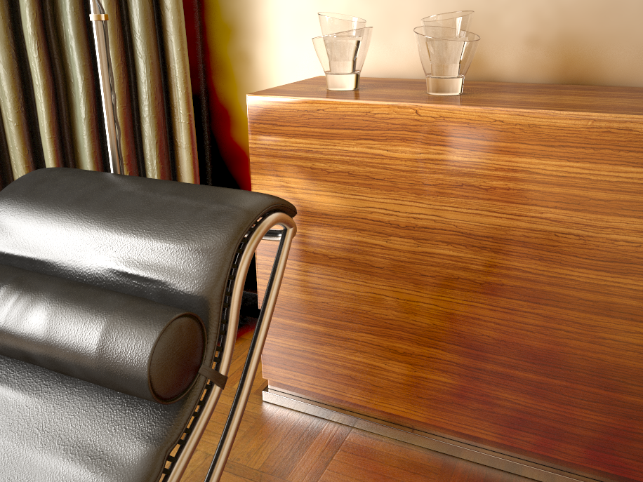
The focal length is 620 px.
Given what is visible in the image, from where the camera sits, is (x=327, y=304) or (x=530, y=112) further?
(x=327, y=304)

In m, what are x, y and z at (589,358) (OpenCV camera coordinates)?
(0.58, 0.25, 1.36)

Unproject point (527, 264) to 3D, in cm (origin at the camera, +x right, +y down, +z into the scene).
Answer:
(45, 5, 135)

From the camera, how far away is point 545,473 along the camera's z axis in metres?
1.52

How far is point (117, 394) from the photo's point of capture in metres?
0.97

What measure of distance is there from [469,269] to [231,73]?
1.08 m

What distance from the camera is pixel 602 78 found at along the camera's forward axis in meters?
1.55

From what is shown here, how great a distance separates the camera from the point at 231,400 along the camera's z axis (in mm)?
1868

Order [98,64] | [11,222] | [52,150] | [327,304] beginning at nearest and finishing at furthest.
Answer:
[11,222] → [98,64] → [327,304] → [52,150]

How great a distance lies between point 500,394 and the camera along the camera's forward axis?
1.49m

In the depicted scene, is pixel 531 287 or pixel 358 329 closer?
pixel 531 287

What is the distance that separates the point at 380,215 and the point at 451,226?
0.17 meters

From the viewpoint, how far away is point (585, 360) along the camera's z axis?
137 centimetres

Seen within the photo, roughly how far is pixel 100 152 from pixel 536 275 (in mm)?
1285

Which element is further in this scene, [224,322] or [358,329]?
[358,329]

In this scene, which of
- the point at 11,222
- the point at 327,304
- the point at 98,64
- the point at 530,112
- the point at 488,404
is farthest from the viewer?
the point at 327,304

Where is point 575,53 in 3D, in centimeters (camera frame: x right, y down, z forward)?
(65, -48, 155)

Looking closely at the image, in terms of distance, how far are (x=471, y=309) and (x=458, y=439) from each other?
0.39 meters

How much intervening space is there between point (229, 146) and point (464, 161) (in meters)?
1.03

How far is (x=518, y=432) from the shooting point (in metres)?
1.50

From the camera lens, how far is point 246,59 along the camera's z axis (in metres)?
1.99

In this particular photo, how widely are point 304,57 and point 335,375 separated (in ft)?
3.13

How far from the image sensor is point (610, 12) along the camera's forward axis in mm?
1483
